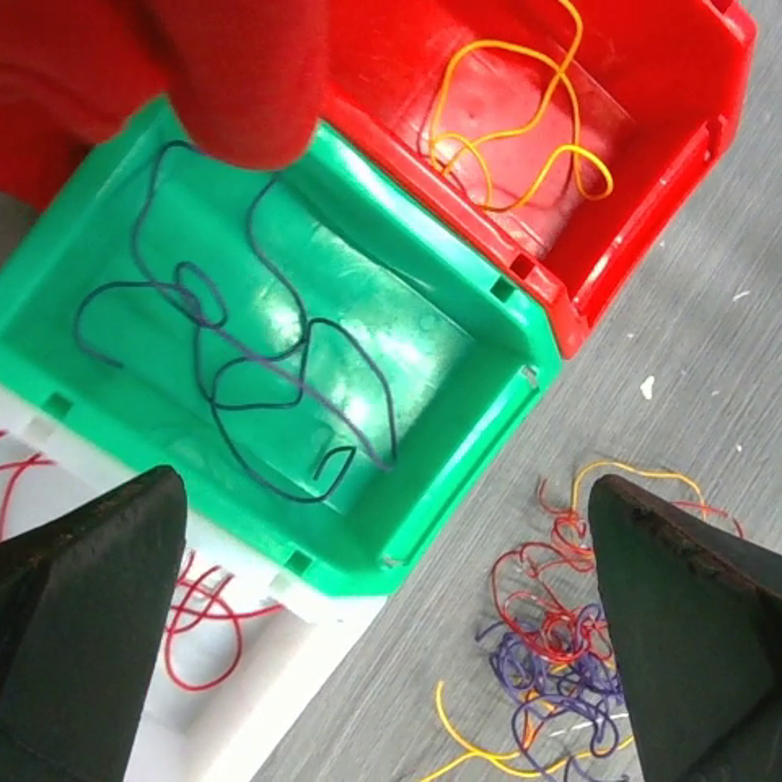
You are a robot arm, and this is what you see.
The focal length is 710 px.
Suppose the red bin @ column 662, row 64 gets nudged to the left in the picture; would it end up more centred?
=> yes
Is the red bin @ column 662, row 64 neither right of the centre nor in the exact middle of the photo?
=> no
